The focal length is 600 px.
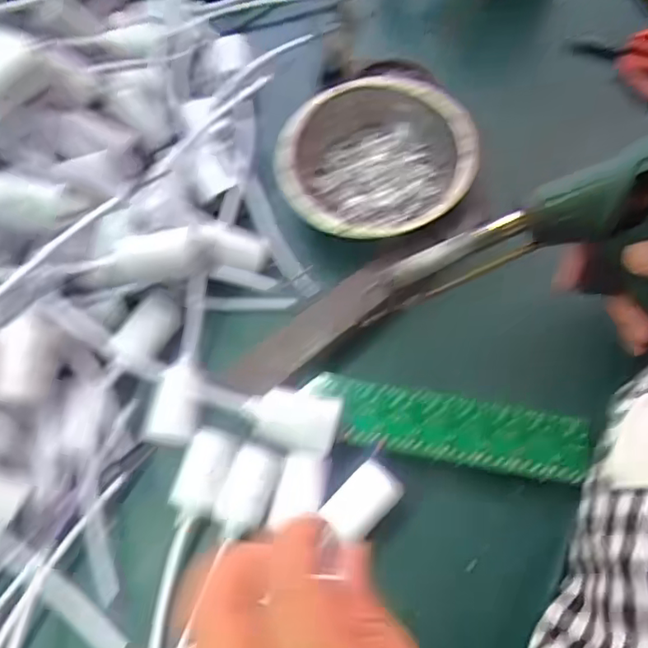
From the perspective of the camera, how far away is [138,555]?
1.209 ft

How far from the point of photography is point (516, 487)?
1.131ft

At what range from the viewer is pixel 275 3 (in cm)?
48.1

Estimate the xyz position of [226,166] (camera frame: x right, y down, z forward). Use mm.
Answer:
(-71, -115, 440)

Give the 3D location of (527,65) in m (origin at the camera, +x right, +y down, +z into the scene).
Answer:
(0.176, -0.223, 0.522)

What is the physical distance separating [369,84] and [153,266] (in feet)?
0.638

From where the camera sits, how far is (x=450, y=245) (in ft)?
1.055

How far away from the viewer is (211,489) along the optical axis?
0.348 metres

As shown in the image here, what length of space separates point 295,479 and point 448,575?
0.103 m

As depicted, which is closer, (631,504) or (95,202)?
(631,504)

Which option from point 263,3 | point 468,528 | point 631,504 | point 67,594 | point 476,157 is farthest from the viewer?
point 263,3

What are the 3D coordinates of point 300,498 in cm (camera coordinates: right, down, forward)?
(-1.4, 9.9, 34.3)

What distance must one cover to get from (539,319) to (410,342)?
0.085 metres

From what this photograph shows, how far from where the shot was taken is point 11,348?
0.336 meters

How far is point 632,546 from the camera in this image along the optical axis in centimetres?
24.7

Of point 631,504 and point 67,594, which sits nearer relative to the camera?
point 631,504

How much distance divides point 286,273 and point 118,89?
18.1cm

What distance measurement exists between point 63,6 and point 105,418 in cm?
28.3

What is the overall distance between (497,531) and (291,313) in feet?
0.614

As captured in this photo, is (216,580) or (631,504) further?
(631,504)

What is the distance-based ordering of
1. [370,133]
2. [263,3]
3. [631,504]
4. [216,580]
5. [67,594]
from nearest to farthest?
[216,580] < [631,504] < [67,594] < [370,133] < [263,3]

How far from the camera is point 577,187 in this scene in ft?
0.980

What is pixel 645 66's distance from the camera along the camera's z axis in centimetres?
43.3
